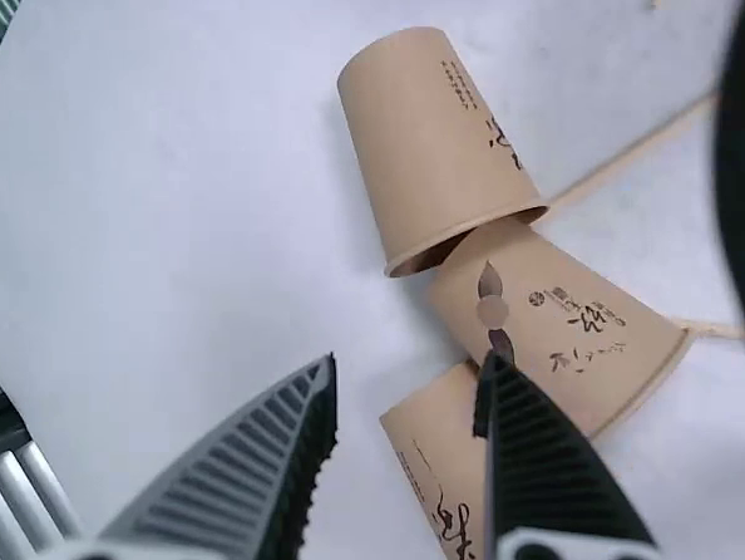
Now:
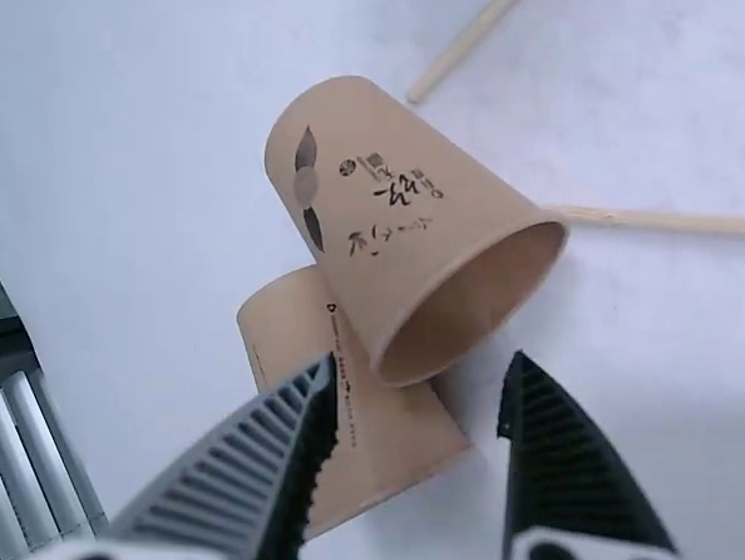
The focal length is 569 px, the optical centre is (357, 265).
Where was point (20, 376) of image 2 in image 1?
[8, 456]
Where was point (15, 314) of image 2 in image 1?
[1, 392]
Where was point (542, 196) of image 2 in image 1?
[651, 311]
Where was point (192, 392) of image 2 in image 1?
hidden
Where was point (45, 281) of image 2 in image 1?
[65, 362]
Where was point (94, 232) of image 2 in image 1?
[143, 316]
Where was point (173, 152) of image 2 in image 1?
[259, 248]
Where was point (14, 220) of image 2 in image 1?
[20, 298]
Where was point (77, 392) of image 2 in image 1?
[106, 473]
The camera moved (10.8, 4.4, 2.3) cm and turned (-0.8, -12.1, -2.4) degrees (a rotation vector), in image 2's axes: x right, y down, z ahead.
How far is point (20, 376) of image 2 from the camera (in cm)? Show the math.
Same point in image 1: (8, 456)
Lens distortion: small
With the camera's turn undone = (8, 456) rotated by (0.8, 12.1, 2.4) degrees = (151, 418)
Disparity in x = 151 - 20 = 131 px
Pixels from centre = 151 - 357 = -206 px
Depth = (focal length * move right - pixels from centre * move ahead) / disparity = (569 * 10.8 - (-206) * 2.3) / 131 = (6145.2 - (-473.8)) / 131 = 6619 / 131 = 50.5 cm
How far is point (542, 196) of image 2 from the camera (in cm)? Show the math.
Same point in image 1: (651, 311)
Lens distortion: small
With the camera's turn undone = (651, 311) rotated by (0.8, 12.1, 2.4) degrees = (822, 326)
Disparity in x = 822 - 542 = 280 px
Pixels from centre = 822 - 357 = 465 px
Depth = (focal length * move right - pixels from centre * move ahead) / disparity = (569 * 10.8 - 465 * 2.3) / 280 = (6145.2 - 1069.5) / 280 = 5075.7 / 280 = 18.1 cm
